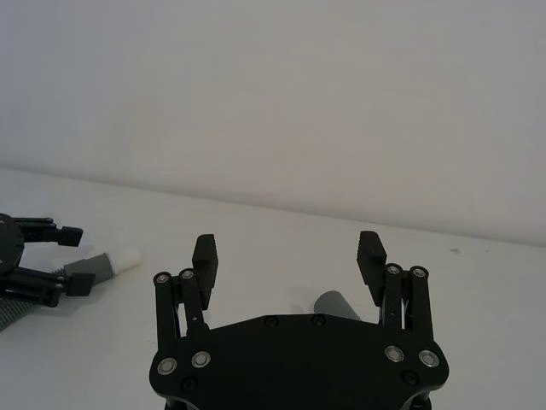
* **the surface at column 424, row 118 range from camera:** 0.352 metres
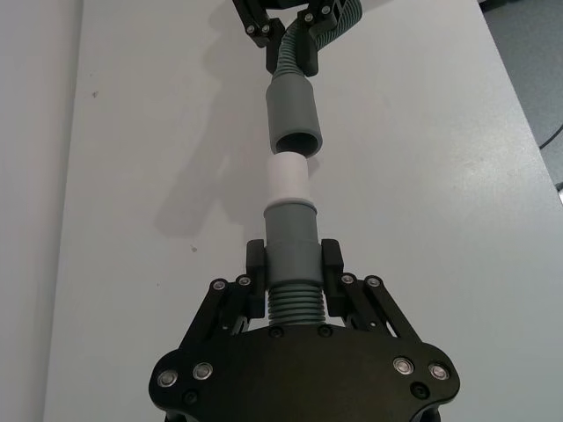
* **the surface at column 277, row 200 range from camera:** 0.173 metres
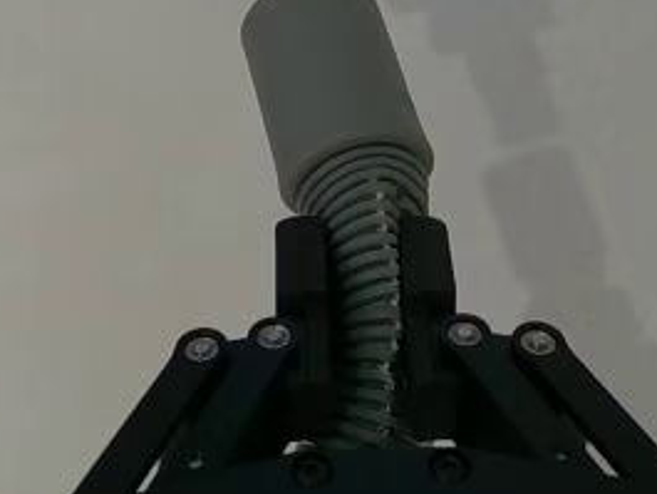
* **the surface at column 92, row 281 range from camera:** 0.352 metres
